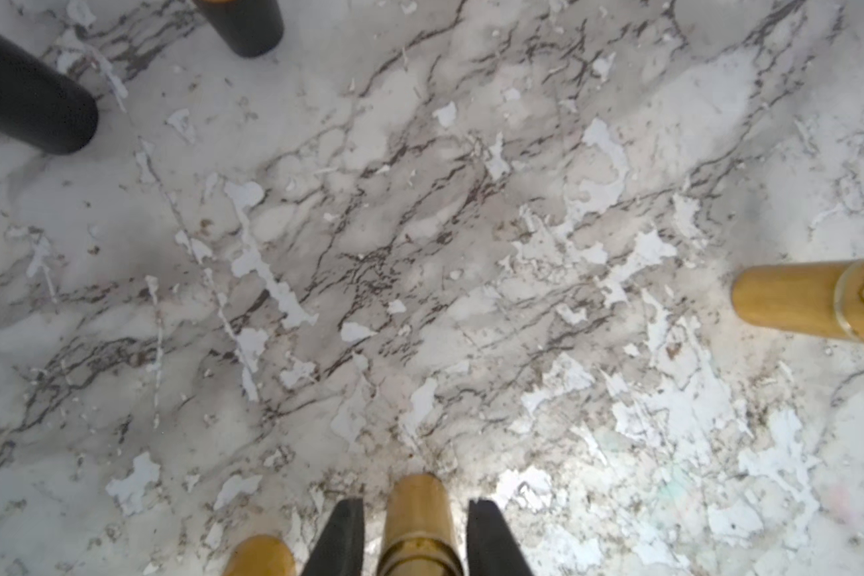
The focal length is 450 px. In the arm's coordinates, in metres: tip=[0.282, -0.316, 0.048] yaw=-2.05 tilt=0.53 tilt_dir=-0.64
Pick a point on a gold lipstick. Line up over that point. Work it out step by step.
Gold lipstick: pixel (419, 553)
Going straight down, the gripper lands at: (411, 517)
Gap right in the image: about 0.000 m
Gap up in the image: about -0.003 m
Image right, in the arm's axes = (cos(yaw), sin(yaw)) = (cos(-2.05), sin(-2.05)) = (-0.461, -0.887)
Image up, in the arm's axes = (-sin(yaw), cos(yaw)) = (0.887, -0.461)
Move = gap right * image right + gap up * image up = 0.000 * (-0.461, -0.887) + (-0.003) * (0.887, -0.461) = (-0.003, 0.001) m
Target = tip + move = (0.282, -0.316) + (-0.003, 0.001) = (0.279, -0.315) m
Distance to move = sqrt((-0.003)^2 + 0.001^2) = 0.003 m
Lined up already (within 0.02 m)? 0.003 < 0.02, so yes
